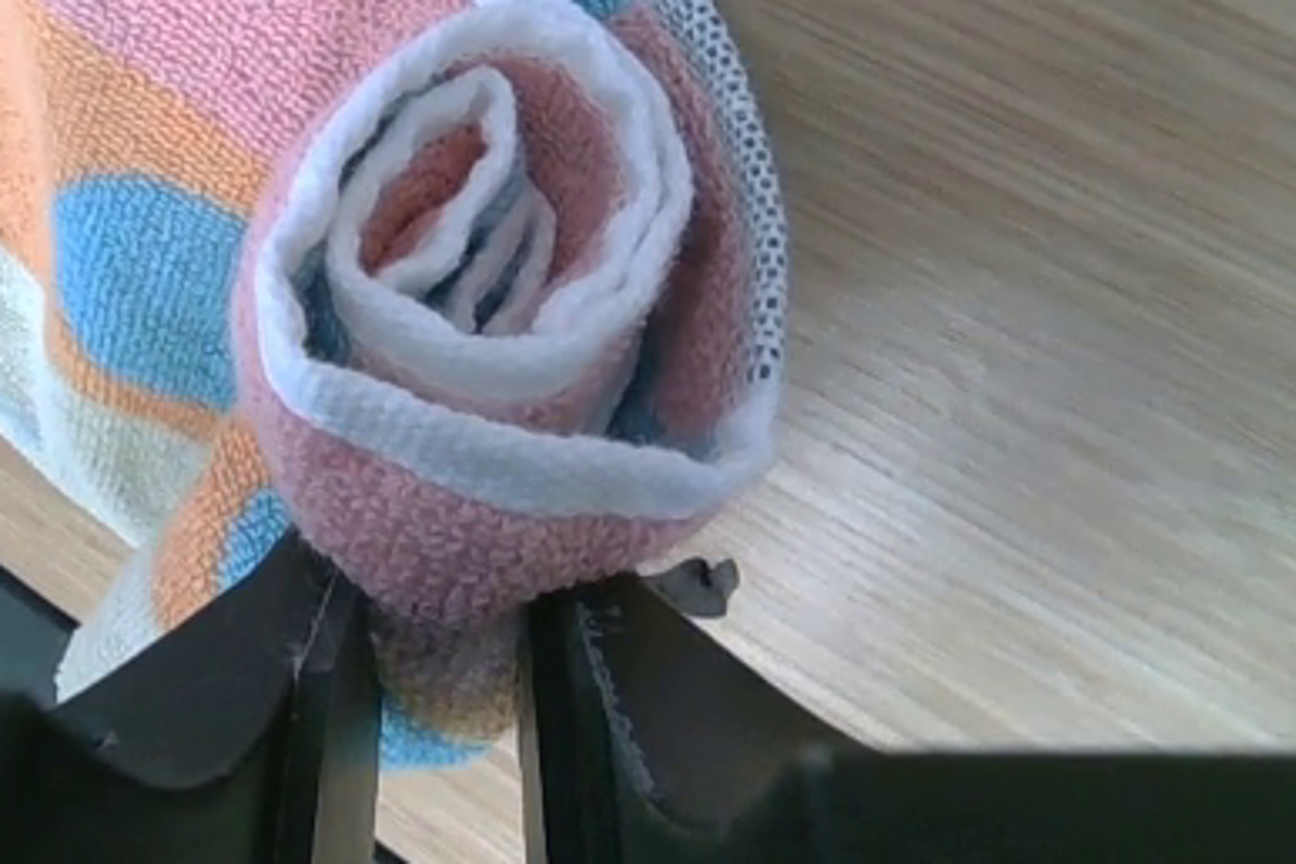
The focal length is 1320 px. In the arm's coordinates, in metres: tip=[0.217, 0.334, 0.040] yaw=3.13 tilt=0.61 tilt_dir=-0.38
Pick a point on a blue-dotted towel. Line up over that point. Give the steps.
Blue-dotted towel: at (507, 249)
Going straight down, the gripper lands at: (577, 361)
Error right in the picture: about 0.006 m (as if seen from straight overhead; perspective puts the point's pixel left of the landing spot)
Error up in the picture: about 0.035 m
Picture right, in the arm's axes = (cos(yaw), sin(yaw)) = (cos(3.13), sin(3.13)) = (-1.000, 0.012)
Picture up, in the arm's axes = (-sin(yaw), cos(yaw)) = (-0.012, -1.000)
Move = error right * picture right + error up * picture up = 0.006 * (-1.000, 0.012) + 0.035 * (-0.012, -1.000) = (-0.006, -0.035) m
Target = tip + move = (0.217, 0.334) + (-0.006, -0.035) = (0.211, 0.299) m
Length of the move = sqrt((-0.006)^2 + (-0.035)^2) = 0.036 m
Already lined up (within 0.02 m)? 0.036 >= 0.02, so no
